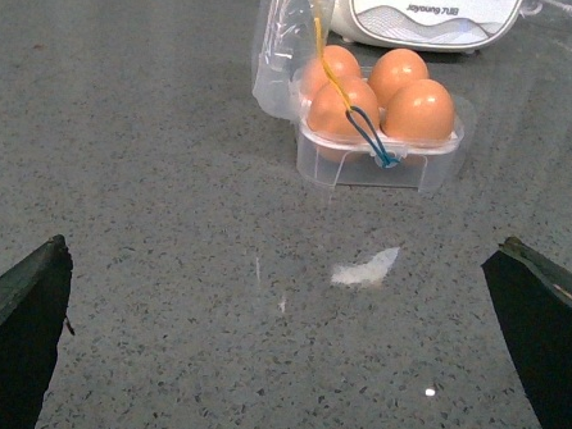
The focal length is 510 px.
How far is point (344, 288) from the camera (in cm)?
25.0
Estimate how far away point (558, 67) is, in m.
0.515
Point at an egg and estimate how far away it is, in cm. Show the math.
Location: (420, 114)
Endpoints: (386, 110), (454, 110)
Span in the image = 454 - 386 = 68 px
Physical span ≈ 3.9 cm
Depth = focal length · physical span / span in the image = 510 · 3.9 / 68 = 29.2 cm
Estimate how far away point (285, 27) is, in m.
0.274
